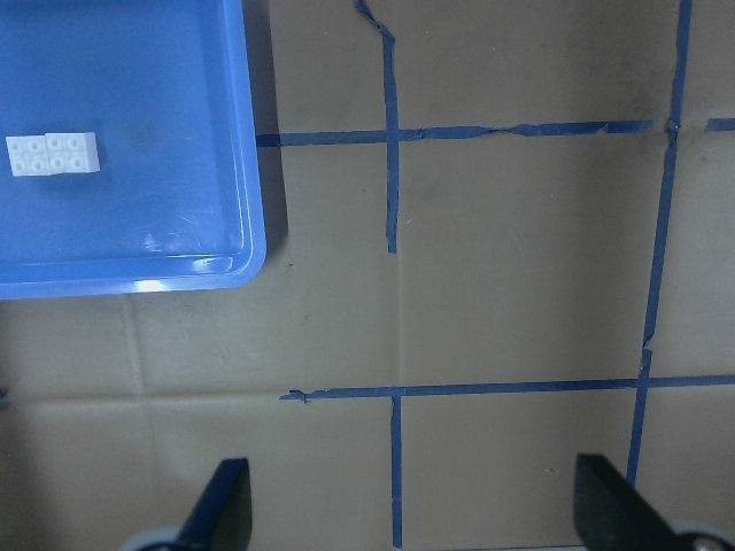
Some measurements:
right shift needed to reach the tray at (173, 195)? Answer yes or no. No.
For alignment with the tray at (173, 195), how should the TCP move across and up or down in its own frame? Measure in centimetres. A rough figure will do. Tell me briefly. It's 18 cm to the left and 9 cm up.
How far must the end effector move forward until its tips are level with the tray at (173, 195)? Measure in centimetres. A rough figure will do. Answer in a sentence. The fingertips would draw even with the tray at (173, 195) after a forward move of 32 cm.
